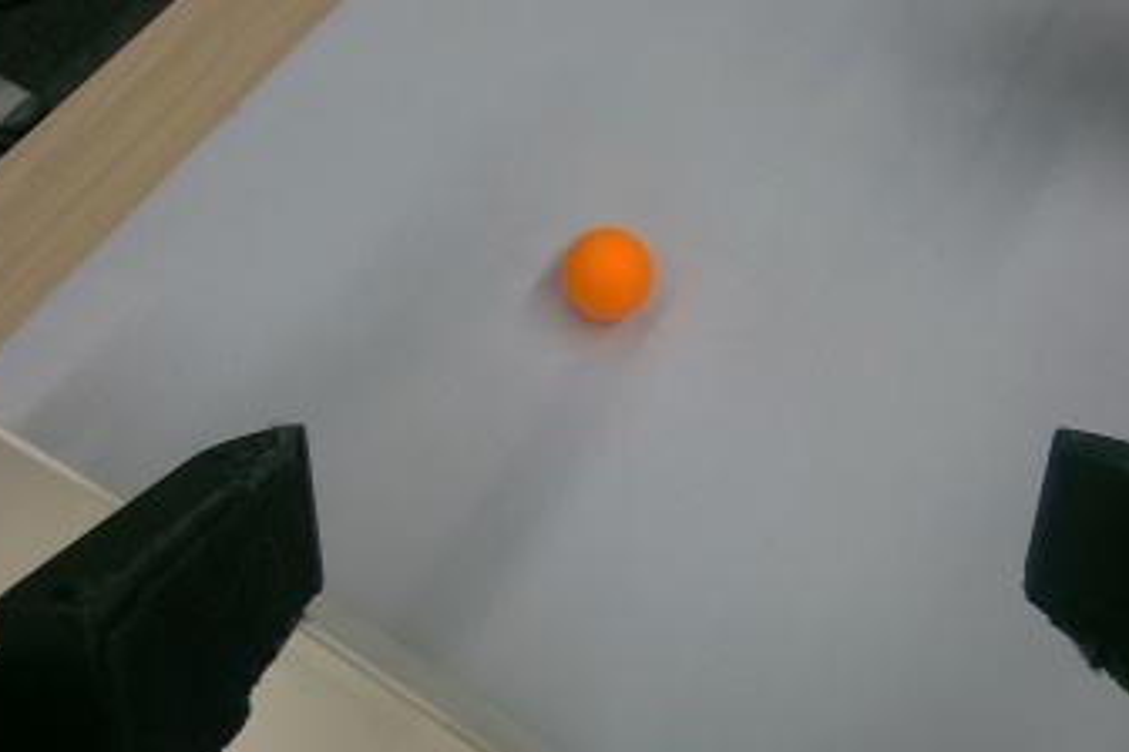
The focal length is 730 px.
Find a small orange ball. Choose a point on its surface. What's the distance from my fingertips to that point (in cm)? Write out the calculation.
Where the fingertips would meet: pixel (670, 451), depth ≈ 11.4 cm
Small orange ball: pixel (606, 260), depth ≈ 31.0 cm
Ahead = object depth - fingertip depth = 31.0 - 11.4 = 19.6 cm
Right of the fingertips ≈ -1.0 cm
Down from the fingertips ≈ -6.8 cm
Total distance = √(ahead² + right² + down²) = √(19.6² + (-1.0)² + (-6.8)²) = 20.8 cm
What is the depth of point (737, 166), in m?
0.38
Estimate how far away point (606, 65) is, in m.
0.40
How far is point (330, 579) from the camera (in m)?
0.30
